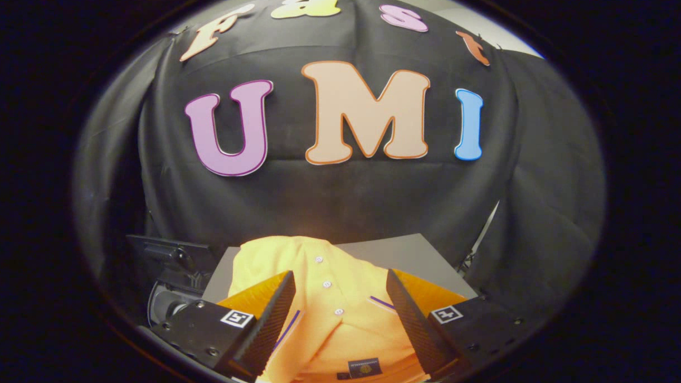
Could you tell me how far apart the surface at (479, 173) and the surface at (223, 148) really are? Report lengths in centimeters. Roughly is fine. 82
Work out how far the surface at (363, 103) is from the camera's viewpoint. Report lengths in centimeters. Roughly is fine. 38
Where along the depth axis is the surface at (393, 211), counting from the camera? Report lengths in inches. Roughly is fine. 21
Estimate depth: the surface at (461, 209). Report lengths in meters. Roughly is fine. 0.56
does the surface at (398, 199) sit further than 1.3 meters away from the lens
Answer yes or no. No.
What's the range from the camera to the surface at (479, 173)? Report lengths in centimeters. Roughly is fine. 50
